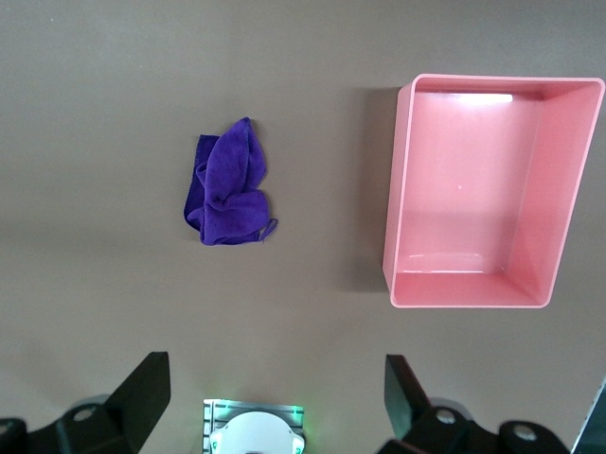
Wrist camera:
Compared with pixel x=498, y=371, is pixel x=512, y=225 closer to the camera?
yes
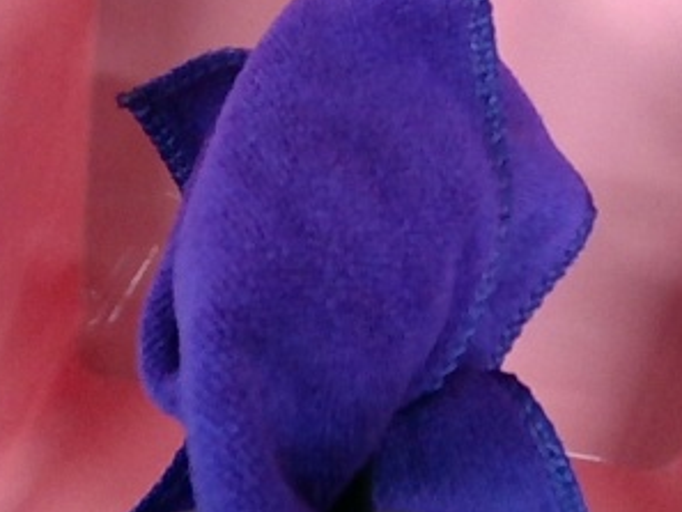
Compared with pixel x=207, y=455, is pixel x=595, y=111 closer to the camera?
no
